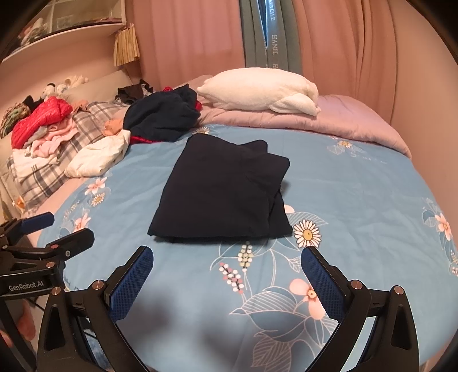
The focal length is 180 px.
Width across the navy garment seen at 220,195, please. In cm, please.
23.4 cm.
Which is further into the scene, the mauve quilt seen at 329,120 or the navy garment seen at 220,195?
The mauve quilt.
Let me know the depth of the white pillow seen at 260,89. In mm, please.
568 mm.
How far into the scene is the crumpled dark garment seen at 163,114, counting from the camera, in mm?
600 mm.
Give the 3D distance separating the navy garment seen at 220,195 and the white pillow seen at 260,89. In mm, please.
489 mm.
